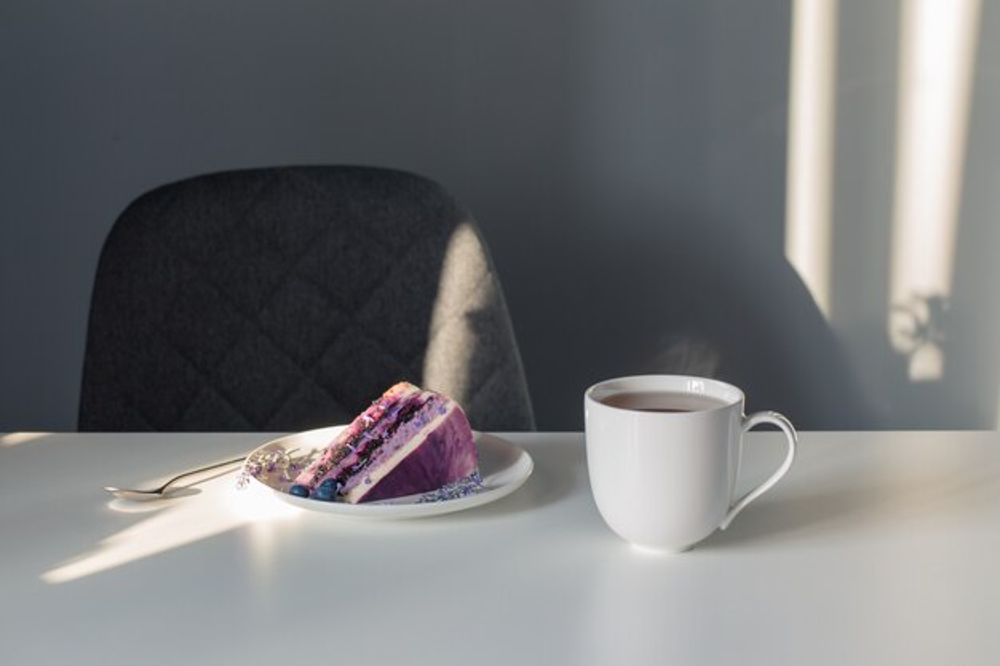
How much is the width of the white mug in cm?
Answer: Around 11.3 cm across.
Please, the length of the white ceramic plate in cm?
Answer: Looks like 17.7 cm.
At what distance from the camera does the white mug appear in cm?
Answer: About 91.6 cm.
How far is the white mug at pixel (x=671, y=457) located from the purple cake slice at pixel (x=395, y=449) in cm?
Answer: Approximately 18.4 cm.
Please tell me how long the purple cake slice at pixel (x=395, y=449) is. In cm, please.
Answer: Around 11.2 cm long.
